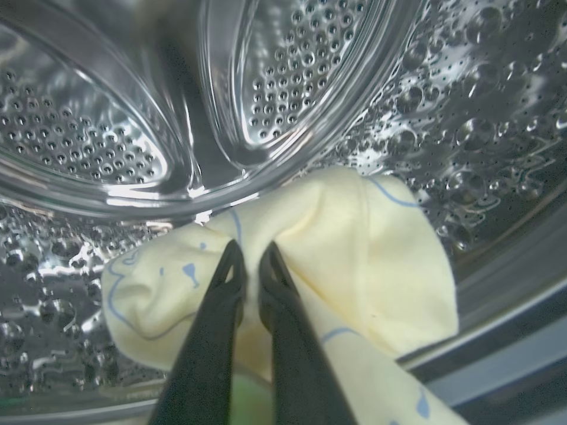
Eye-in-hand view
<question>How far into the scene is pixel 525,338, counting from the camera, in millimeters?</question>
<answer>118 millimeters</answer>
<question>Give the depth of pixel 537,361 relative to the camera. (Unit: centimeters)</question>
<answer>11.3 centimeters</answer>
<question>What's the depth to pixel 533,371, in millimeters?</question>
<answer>113 millimeters</answer>
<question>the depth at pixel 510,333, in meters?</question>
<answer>0.122 meters</answer>
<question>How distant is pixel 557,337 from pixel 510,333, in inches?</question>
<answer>0.6 inches</answer>
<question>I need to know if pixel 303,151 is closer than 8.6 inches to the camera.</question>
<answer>No</answer>
